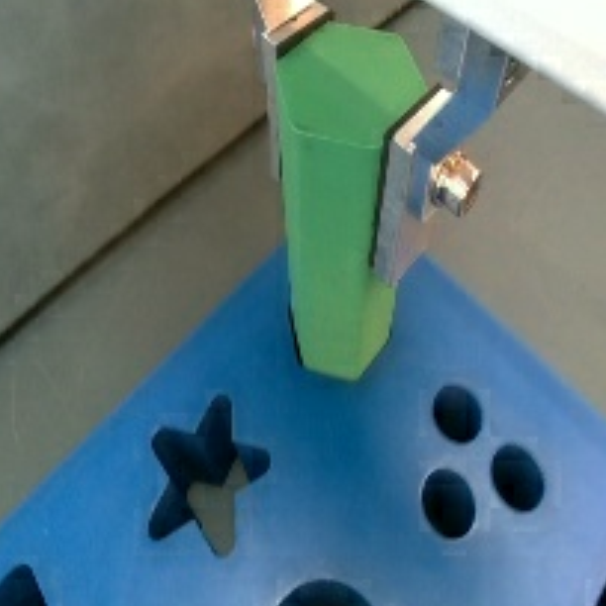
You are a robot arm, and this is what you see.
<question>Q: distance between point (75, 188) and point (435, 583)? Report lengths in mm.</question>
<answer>Around 249 millimetres.</answer>
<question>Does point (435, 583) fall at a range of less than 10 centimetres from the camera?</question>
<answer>No.</answer>
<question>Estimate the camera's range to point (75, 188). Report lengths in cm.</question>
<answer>That's 27.7 centimetres.</answer>
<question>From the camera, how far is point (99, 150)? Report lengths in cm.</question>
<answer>28.2 centimetres, roughly.</answer>
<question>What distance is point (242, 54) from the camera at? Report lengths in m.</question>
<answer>Its depth is about 0.319 metres.</answer>
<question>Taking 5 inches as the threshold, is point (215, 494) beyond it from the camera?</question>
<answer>Yes.</answer>
